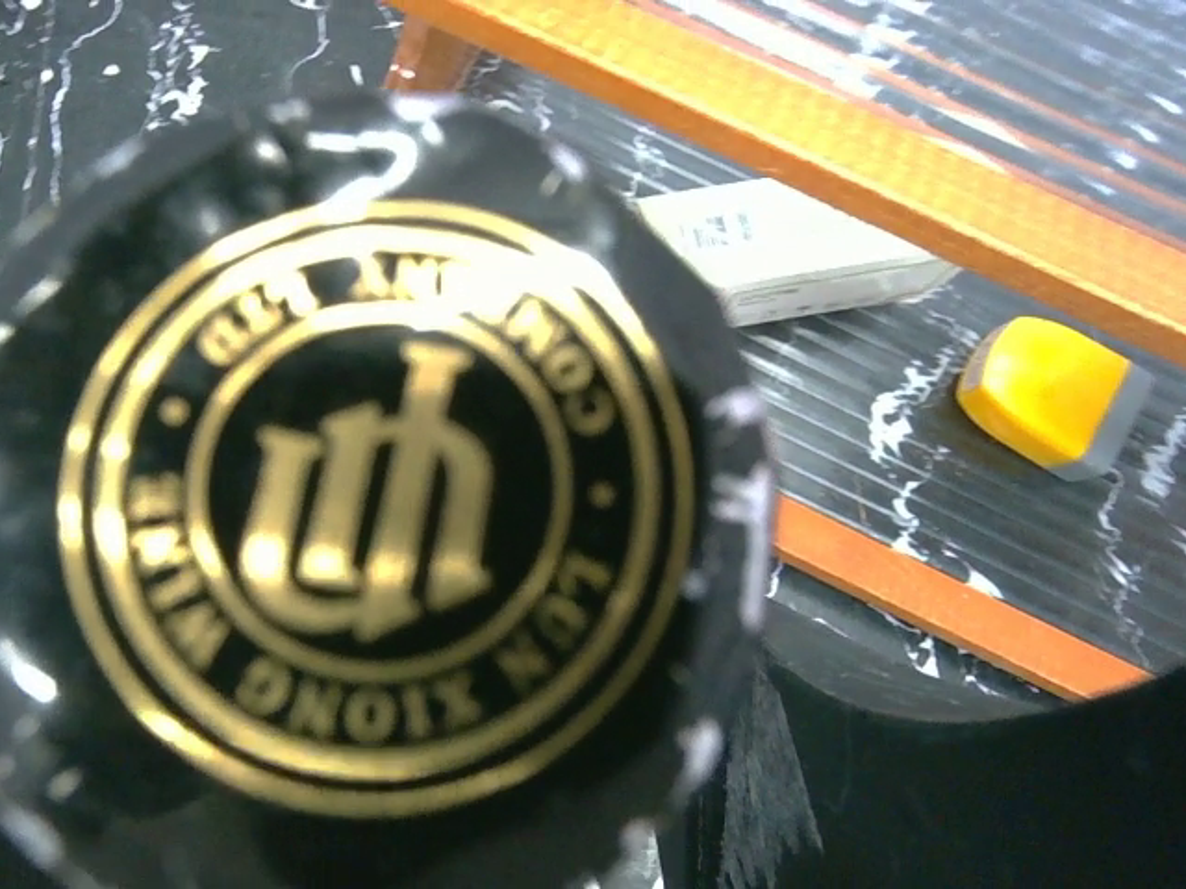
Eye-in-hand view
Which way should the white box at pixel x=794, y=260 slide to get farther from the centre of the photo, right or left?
right
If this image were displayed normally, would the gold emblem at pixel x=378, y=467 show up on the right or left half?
left
